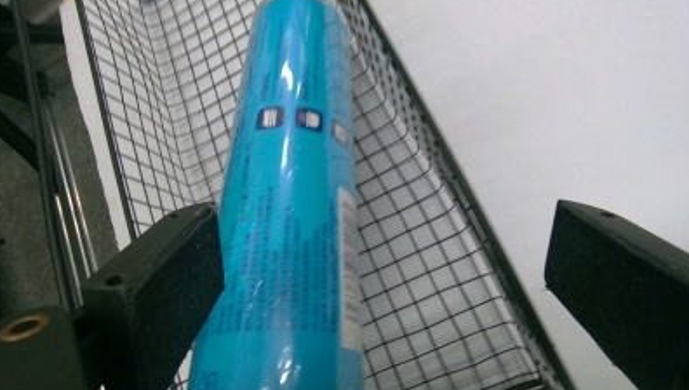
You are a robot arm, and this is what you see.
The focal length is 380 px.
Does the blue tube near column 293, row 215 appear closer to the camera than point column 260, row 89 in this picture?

yes

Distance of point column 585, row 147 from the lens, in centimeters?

20.3

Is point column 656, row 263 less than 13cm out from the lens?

yes

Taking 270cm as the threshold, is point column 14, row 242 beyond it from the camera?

no

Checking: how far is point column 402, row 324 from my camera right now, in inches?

8.1

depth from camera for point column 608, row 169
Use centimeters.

19.8

